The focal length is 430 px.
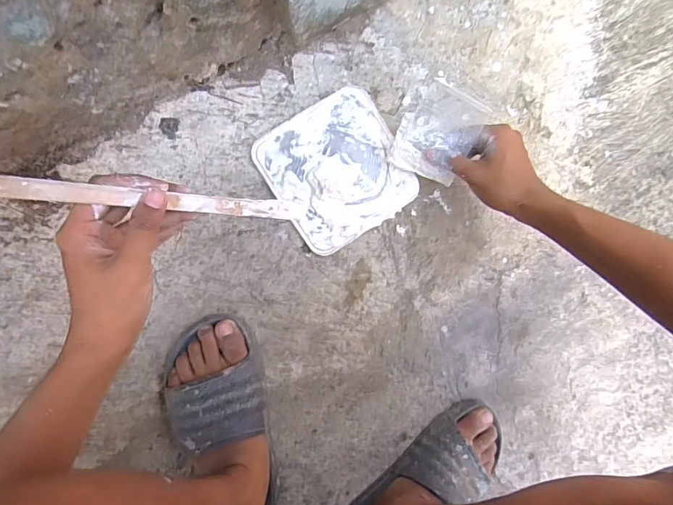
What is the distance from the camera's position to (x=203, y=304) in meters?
0.51

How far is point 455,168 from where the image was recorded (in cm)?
46.6

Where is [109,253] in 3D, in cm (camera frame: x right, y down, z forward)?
(-16.3, 0.1, 31.1)

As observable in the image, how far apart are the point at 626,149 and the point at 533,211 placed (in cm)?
32.8

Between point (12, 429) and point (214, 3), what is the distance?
0.37 meters

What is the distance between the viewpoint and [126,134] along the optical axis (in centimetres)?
49.1

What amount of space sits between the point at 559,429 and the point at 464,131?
0.46m

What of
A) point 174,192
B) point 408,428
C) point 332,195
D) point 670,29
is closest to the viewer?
point 174,192

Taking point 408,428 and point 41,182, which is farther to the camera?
point 408,428

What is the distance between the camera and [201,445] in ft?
1.48

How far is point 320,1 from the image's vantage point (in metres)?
0.44

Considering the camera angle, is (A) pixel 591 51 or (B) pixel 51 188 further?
(A) pixel 591 51

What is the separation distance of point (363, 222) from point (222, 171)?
180 millimetres

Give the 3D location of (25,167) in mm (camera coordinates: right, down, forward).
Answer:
(-336, -92, 469)

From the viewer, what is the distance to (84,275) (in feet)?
1.00

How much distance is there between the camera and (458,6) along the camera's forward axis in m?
0.54

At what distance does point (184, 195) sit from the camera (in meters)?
0.34

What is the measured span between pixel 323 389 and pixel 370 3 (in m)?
0.47

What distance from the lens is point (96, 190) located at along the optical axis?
30.3 cm

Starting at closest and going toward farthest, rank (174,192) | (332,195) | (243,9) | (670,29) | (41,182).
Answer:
(41,182) → (174,192) → (243,9) → (332,195) → (670,29)

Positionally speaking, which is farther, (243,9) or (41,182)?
(243,9)

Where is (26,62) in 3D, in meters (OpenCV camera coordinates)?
(-0.258, -0.158, 0.362)

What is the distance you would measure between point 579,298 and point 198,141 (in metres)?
0.57
